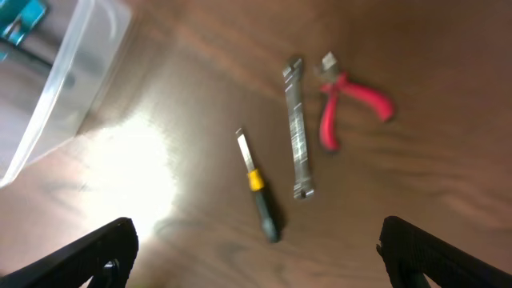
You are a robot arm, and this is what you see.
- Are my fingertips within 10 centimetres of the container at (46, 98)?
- No.
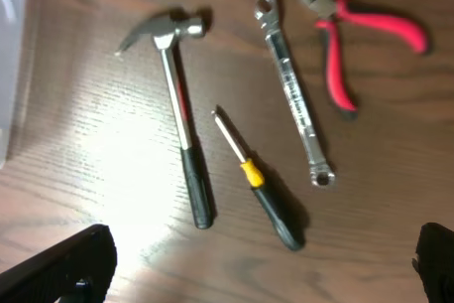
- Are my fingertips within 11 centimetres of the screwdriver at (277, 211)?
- No.
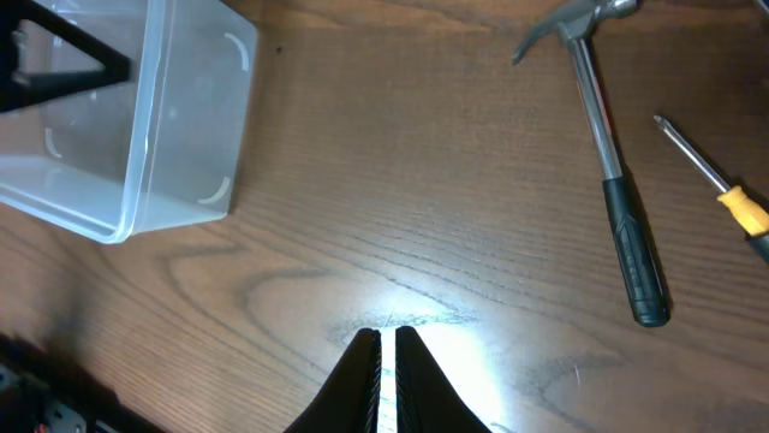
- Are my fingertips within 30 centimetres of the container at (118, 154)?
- No.
